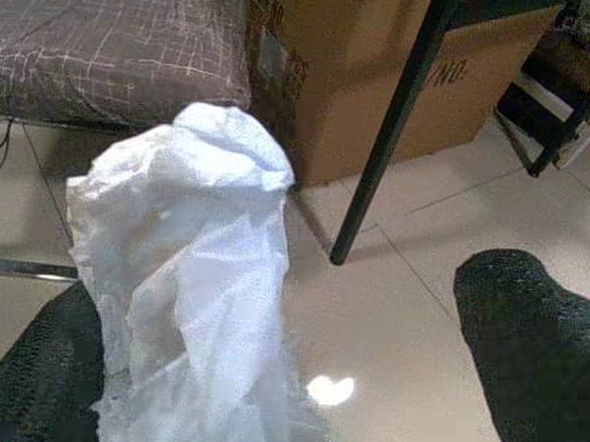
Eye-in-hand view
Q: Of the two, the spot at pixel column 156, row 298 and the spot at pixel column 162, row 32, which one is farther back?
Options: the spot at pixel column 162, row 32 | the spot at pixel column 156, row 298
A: the spot at pixel column 162, row 32
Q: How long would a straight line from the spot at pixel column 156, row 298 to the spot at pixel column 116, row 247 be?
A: 10 millimetres
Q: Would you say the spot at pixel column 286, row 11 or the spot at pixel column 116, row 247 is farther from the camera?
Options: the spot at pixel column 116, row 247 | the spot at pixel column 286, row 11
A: the spot at pixel column 286, row 11
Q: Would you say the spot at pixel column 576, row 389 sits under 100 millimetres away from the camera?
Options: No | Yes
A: Yes
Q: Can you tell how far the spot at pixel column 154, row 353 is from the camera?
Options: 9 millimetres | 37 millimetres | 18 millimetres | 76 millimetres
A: 76 millimetres
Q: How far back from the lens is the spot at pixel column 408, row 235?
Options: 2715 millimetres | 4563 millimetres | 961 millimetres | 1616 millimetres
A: 961 millimetres
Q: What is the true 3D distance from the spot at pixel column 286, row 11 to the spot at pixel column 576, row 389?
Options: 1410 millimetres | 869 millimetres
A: 869 millimetres
